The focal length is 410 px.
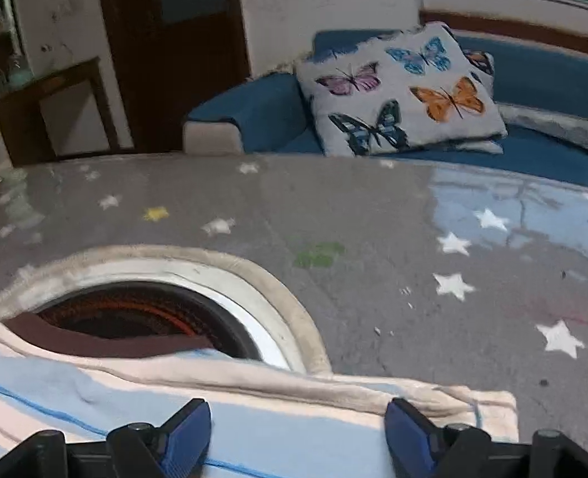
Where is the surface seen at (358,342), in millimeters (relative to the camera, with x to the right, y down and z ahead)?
(32, 51, 200)

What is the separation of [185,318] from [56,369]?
83mm

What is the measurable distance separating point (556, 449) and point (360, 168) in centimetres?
33.0

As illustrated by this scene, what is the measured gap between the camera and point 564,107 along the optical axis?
4.213 ft

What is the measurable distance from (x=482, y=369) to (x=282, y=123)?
1243 mm

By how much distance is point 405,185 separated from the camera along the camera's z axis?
344 mm

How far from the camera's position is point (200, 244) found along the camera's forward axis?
11.71 inches

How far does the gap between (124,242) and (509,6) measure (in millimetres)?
2110

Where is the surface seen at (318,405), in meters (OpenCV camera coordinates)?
(0.010, 0.069, 0.164)

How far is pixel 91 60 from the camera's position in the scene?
2047 mm

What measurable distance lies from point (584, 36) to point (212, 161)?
1831 millimetres

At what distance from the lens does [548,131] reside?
4.351 ft

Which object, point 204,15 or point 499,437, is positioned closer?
point 499,437

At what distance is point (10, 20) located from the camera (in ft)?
7.560

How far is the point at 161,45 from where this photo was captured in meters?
2.123

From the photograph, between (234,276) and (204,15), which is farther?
(204,15)

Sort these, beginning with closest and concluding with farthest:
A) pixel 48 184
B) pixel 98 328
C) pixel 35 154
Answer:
1. pixel 98 328
2. pixel 48 184
3. pixel 35 154

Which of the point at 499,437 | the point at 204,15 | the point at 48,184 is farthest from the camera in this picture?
the point at 204,15

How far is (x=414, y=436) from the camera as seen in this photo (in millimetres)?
101

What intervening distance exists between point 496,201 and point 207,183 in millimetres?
261

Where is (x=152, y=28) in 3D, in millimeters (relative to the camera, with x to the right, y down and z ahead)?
(-823, -1278, 2143)

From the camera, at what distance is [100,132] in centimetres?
236.9
